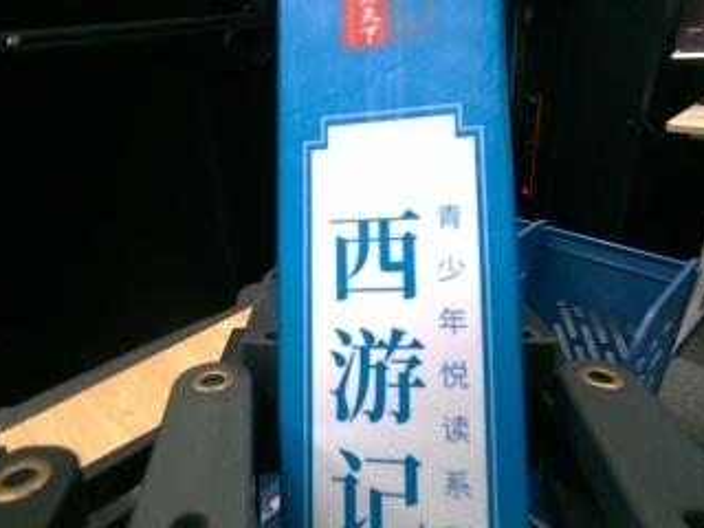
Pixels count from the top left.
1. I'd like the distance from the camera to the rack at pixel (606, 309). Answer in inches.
12 in
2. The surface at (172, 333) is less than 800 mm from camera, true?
no
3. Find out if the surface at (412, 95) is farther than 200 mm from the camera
no
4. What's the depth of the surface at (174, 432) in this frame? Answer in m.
0.06 m
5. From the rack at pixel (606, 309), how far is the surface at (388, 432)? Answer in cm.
28 cm
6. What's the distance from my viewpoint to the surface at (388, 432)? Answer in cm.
7 cm
